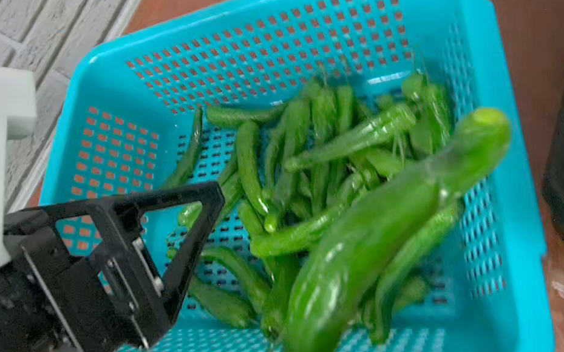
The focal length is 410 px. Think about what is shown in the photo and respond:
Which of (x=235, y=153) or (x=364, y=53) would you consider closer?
(x=364, y=53)

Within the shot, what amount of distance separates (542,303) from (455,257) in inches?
4.44

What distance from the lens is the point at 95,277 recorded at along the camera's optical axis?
0.191 m

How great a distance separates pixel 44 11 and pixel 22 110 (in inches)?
17.52

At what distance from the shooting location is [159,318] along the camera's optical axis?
192 mm

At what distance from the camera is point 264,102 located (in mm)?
419

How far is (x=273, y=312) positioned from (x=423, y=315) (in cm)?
10.7

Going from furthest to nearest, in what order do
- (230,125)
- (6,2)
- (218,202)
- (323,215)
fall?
(6,2) > (230,125) > (323,215) > (218,202)

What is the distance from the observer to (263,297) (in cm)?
32.8

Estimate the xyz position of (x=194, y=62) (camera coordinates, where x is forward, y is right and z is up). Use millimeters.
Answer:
(382, -80, 99)

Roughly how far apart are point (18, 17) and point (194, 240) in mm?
478

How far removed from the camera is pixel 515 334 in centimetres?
18.3

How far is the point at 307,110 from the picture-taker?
1.154ft

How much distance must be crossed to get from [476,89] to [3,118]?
0.783 feet

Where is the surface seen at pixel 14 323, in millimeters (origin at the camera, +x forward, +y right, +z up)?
(184, -113, -58)

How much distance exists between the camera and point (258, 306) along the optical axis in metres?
0.329

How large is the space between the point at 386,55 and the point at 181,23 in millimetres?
177

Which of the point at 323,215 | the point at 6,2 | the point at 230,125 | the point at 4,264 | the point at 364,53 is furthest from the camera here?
the point at 6,2

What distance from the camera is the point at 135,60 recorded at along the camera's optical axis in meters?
0.388

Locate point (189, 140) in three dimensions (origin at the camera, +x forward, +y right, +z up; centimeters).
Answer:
(44.3, -9.8, 3.6)

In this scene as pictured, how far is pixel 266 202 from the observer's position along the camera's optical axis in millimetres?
346

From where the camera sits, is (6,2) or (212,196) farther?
(6,2)
